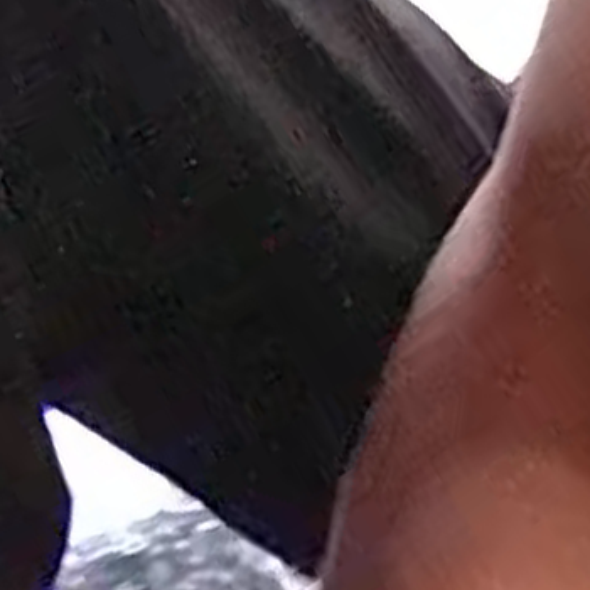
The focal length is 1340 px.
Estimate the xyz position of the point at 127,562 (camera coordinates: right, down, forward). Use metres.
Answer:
(-0.062, 0.099, 0.523)

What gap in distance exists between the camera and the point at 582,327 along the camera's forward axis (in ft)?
1.039

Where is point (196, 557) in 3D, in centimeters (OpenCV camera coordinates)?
(-3.7, 9.8, 52.3)

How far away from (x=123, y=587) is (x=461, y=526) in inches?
9.35

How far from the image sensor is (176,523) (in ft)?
1.735

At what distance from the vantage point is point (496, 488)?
31.3 cm

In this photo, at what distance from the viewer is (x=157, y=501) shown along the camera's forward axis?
53.1cm

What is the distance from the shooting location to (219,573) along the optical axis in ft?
1.707

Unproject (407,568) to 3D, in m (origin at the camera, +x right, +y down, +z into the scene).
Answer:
(0.026, 0.062, 0.312)

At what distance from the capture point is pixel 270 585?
518mm

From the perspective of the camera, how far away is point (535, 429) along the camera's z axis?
31.6 centimetres

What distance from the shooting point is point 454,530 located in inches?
12.26

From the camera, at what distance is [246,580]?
51.9cm
